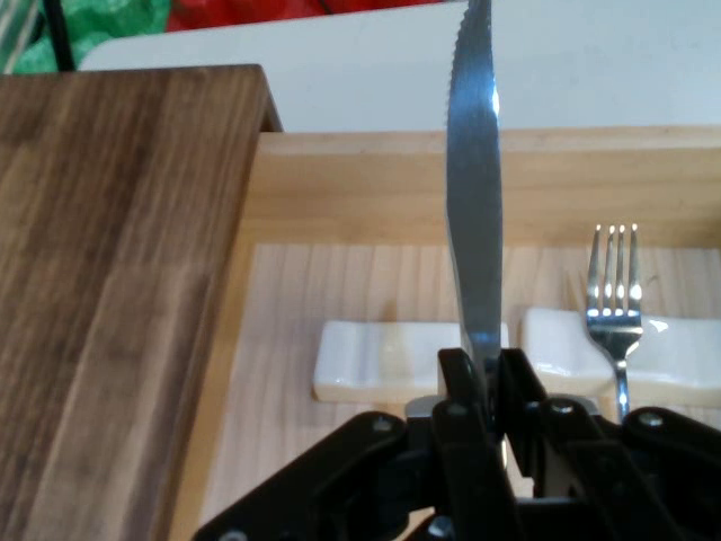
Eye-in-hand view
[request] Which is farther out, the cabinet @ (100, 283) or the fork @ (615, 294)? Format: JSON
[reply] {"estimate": "fork"}
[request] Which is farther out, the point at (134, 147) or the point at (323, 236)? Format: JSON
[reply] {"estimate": "point at (323, 236)"}
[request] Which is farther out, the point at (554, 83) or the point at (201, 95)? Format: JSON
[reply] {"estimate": "point at (554, 83)"}
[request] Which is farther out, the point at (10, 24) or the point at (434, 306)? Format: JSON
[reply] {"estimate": "point at (10, 24)"}
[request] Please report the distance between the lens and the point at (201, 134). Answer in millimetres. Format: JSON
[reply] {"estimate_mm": 350}
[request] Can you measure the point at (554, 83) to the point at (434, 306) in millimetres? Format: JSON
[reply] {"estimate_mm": 231}
